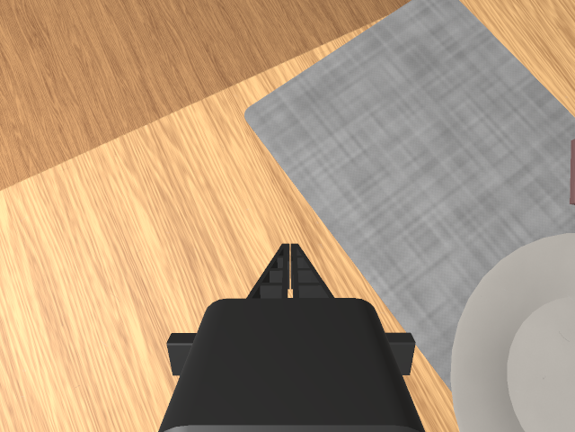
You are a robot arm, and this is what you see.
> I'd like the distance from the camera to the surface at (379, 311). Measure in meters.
roughly 0.211 m
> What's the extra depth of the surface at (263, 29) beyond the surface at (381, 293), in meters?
roughly 0.927 m
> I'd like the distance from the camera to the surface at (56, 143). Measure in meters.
roughly 1.057 m
